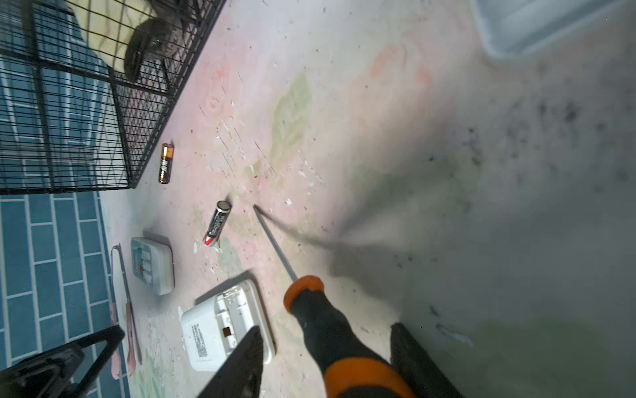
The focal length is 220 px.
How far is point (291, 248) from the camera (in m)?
0.136
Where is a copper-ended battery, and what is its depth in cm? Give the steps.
Pixel: (166, 148)
Edges: (164, 184), (168, 143)
Size in the image = √((168 − 164)² + (184 − 143)²) = 41 px
Real size ≈ 4.4 cm
Distance = focal length × real size / size in the image = 220 × 4.4 / 41 = 23.6 cm
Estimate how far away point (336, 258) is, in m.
0.115
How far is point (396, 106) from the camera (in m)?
0.090
